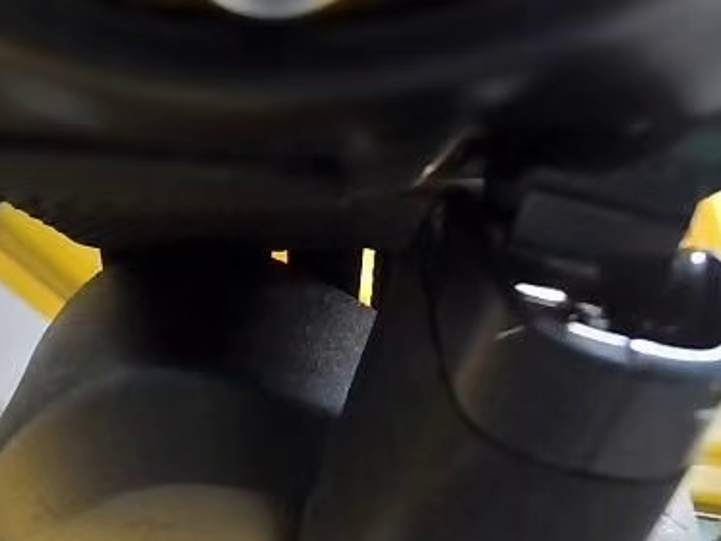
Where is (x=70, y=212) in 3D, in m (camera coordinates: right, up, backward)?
(-0.038, 0.008, -0.076)

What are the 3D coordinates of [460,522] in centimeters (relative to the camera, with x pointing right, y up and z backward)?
(1.1, -2.9, -6.6)

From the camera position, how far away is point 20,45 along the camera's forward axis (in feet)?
0.172

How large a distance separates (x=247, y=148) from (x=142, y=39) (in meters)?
0.013

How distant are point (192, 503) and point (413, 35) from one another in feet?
0.239

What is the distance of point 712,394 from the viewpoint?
0.065 metres

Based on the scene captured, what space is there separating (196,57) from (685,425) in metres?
0.061

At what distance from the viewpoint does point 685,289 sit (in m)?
0.068

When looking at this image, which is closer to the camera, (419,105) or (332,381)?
(419,105)

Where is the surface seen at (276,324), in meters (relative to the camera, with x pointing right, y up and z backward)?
(-0.014, -0.009, -0.093)

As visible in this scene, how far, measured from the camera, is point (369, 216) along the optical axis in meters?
0.077

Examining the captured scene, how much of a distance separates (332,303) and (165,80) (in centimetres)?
5.2

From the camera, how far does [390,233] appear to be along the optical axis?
0.260 feet

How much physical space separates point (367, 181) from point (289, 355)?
3.6 cm

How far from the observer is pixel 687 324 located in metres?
0.067

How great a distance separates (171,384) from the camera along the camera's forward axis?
8.3 centimetres

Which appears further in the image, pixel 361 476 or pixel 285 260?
pixel 285 260

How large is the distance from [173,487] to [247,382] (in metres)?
0.022

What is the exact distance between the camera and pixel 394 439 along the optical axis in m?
0.070

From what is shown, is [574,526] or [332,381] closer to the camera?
[574,526]

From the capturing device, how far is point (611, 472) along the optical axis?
6.3 centimetres
